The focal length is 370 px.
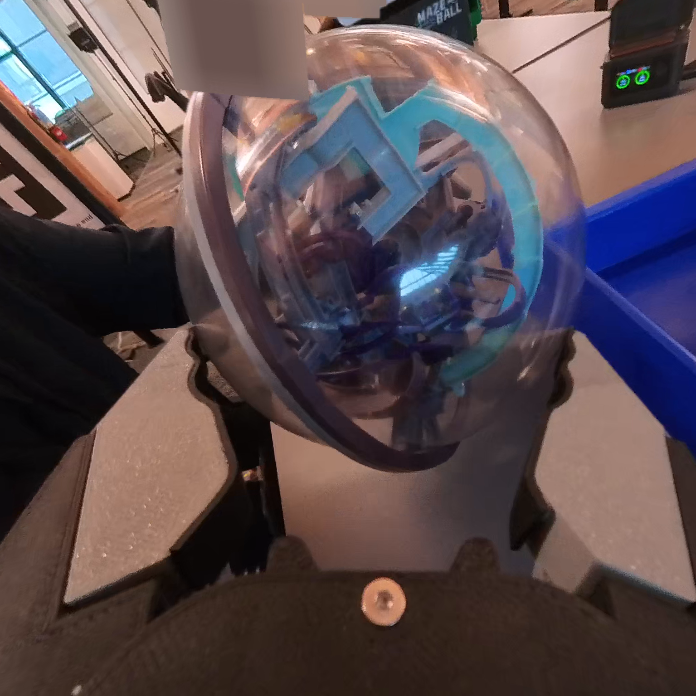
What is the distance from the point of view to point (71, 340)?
14.81 inches

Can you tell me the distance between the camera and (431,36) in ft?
0.377

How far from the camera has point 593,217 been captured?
24.4cm

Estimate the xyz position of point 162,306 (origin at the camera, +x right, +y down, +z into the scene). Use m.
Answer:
(-0.211, -0.047, 0.449)

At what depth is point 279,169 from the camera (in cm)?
10.0

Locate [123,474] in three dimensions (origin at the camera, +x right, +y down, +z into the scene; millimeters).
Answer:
(-43, 25, 76)

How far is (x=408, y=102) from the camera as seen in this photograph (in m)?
0.105

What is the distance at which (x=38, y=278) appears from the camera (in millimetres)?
383

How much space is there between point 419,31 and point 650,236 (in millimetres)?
249

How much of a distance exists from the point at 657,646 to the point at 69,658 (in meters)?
0.078

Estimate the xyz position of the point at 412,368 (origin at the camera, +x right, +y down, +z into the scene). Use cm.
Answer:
(2.0, 0.6, 10.5)

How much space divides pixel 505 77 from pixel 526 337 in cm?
8.2

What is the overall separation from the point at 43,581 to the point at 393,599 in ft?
0.173

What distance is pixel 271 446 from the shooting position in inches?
17.31

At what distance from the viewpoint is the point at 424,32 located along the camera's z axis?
115mm

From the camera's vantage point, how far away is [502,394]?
11.2cm

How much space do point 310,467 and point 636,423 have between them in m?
0.228

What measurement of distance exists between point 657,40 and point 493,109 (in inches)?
18.27
